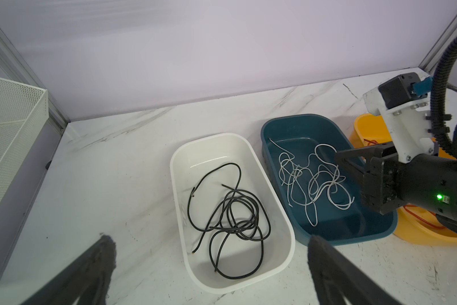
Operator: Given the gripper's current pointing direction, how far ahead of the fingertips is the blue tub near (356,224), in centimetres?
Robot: 17.5 cm
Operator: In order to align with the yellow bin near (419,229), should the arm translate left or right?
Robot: Right
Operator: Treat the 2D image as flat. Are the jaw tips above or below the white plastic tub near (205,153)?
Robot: Below
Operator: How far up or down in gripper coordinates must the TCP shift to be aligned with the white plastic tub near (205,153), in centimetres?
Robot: 12.9 cm down
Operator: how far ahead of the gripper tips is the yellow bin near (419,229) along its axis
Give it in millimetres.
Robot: 128 mm
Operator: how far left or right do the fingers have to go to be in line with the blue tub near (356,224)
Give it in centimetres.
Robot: 25.5 cm right
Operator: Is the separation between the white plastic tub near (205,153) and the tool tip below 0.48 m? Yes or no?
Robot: Yes
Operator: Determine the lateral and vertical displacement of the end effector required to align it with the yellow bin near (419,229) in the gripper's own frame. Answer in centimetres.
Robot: 29.9 cm right / 14.7 cm down
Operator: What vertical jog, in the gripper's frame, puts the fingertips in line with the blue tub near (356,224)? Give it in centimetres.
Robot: 19.2 cm down
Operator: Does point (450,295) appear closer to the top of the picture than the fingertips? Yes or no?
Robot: No
